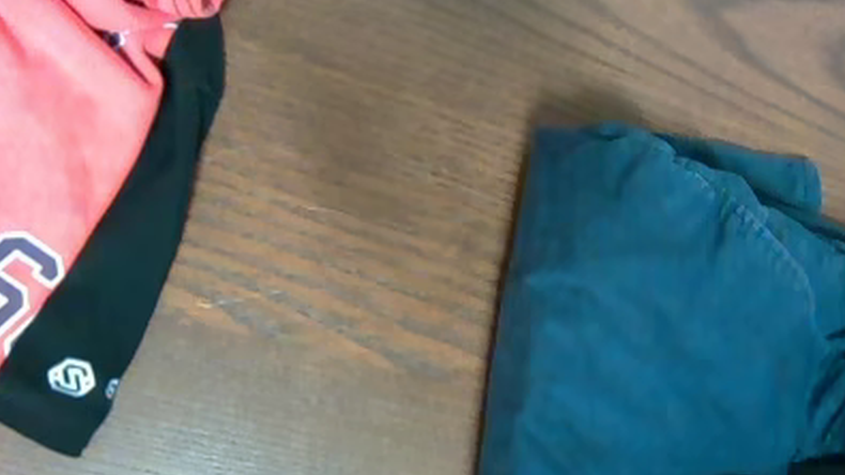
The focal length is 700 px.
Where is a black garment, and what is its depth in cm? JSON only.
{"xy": [45, 396], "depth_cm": 30.9}
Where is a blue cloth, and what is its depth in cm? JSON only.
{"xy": [721, 334], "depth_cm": 38.5}
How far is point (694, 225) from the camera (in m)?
0.38
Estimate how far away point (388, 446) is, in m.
0.35
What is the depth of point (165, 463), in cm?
32.8
